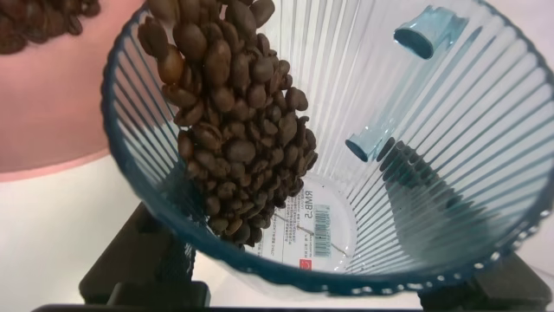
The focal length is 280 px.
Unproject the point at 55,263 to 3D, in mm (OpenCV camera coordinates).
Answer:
(-152, 72, 192)

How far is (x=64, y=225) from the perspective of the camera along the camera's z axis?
0.186 metres

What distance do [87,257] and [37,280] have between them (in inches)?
1.28

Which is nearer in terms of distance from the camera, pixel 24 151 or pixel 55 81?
pixel 24 151

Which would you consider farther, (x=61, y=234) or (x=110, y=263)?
(x=61, y=234)

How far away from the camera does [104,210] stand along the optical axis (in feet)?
0.688

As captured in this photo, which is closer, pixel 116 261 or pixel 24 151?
pixel 116 261

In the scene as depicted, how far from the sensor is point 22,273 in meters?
0.175

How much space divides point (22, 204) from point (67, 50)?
9.6cm

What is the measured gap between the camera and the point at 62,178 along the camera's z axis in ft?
0.563

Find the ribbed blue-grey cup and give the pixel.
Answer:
(415, 156)

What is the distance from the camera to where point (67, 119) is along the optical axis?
0.362 ft

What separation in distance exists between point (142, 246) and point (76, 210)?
15.3 cm

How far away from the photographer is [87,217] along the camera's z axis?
20.0 centimetres

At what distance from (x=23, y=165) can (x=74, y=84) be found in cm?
4.9

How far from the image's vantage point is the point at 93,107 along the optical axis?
117mm

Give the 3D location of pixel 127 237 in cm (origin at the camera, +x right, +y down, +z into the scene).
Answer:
(-4.0, 2.1, 7.6)

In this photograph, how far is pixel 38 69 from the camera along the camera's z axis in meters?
0.116
